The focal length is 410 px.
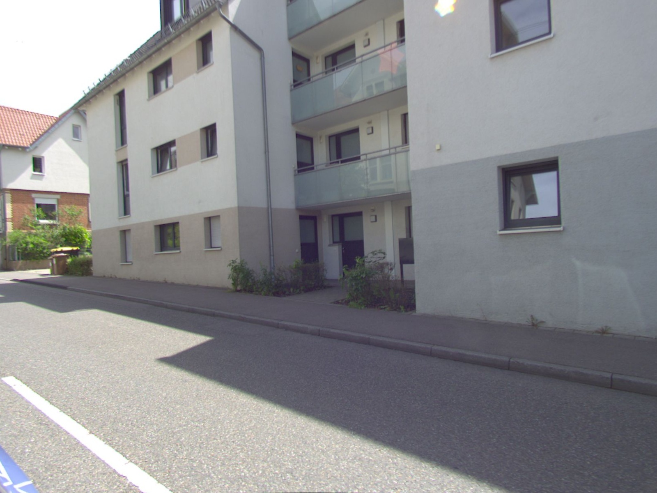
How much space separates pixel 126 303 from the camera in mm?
10726

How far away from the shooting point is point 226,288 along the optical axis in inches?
478

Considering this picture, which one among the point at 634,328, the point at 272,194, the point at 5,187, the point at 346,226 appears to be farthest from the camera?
the point at 5,187

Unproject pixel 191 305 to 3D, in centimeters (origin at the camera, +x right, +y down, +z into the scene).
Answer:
(-319, 133, 947)

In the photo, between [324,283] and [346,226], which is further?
[346,226]

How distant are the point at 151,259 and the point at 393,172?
9.79m

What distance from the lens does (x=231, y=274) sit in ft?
39.9

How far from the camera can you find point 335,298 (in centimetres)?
973

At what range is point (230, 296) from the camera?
34.9 ft

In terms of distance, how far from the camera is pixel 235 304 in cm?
932

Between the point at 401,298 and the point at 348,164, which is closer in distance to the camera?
the point at 401,298

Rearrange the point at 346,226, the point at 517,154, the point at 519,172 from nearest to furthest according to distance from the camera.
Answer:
the point at 517,154
the point at 519,172
the point at 346,226

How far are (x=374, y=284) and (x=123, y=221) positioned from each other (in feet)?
41.6

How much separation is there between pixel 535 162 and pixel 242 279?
25.3 feet

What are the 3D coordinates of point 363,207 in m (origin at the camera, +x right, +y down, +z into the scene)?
(1.17, -1.28, 13.83)

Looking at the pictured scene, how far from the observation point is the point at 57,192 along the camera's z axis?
29.1m

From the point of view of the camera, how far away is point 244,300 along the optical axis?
9887 mm

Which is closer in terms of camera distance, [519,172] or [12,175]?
[519,172]

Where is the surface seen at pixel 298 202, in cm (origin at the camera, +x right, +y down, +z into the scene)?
(-102, -145, 1390)

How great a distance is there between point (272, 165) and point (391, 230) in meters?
4.35

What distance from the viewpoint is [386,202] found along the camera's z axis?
13188mm

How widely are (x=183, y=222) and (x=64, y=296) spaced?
4.23 metres

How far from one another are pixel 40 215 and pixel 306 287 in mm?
24740
